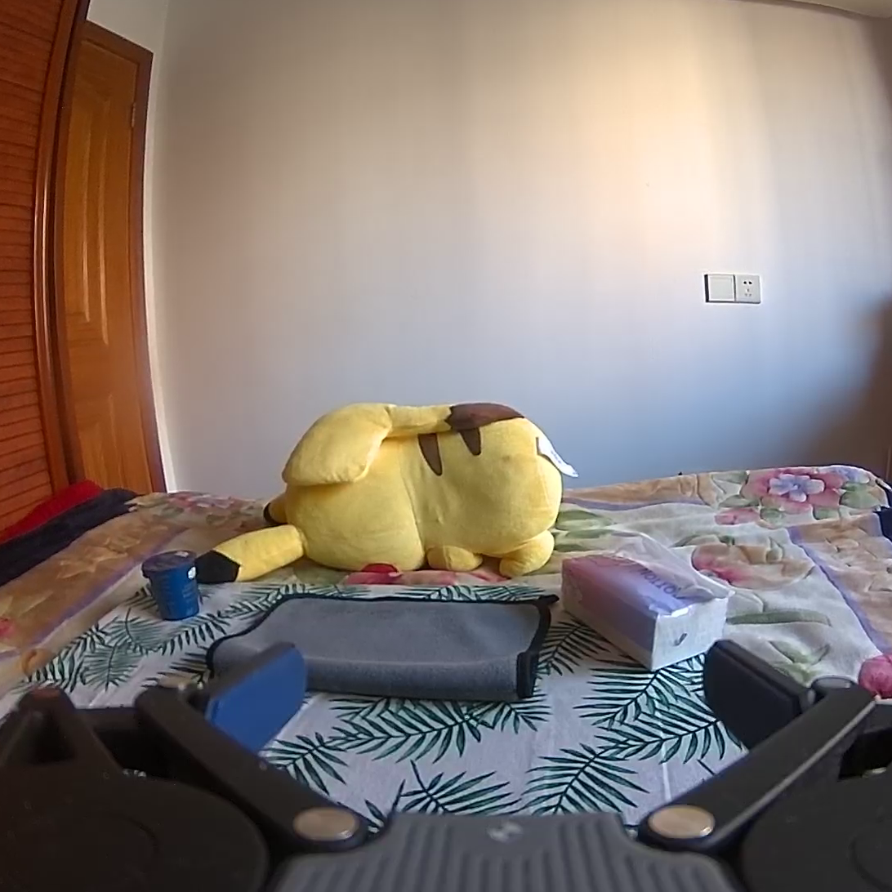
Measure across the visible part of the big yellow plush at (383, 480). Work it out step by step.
Real span ≈ 21.0 cm
Edge pixels: (382, 404), (386, 564)
Span in the image = √((386 - 382)² + (564 - 404)²) = 160 px
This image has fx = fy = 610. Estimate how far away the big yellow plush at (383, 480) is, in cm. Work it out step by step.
Distance = focal length · real span / span in the image = 610 · 21.0 / 160 = 80.1 cm
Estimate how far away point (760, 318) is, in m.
1.58
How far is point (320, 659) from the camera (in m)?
0.48
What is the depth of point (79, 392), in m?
1.42
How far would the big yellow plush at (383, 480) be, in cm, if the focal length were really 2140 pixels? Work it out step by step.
Distance = focal length · real span / span in the image = 2140 · 21.0 / 160 = 280.9 cm
